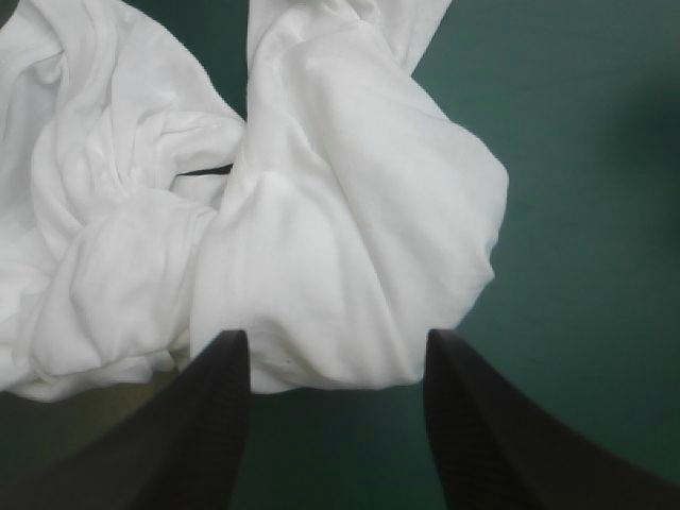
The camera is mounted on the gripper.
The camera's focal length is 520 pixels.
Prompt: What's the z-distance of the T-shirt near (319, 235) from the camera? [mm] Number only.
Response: 214

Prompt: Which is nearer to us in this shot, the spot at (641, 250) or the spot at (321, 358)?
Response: spot at (321, 358)

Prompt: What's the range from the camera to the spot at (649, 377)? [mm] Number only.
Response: 252

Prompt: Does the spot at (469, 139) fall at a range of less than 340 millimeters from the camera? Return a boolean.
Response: true

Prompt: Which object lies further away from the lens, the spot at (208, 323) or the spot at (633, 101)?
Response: spot at (633, 101)

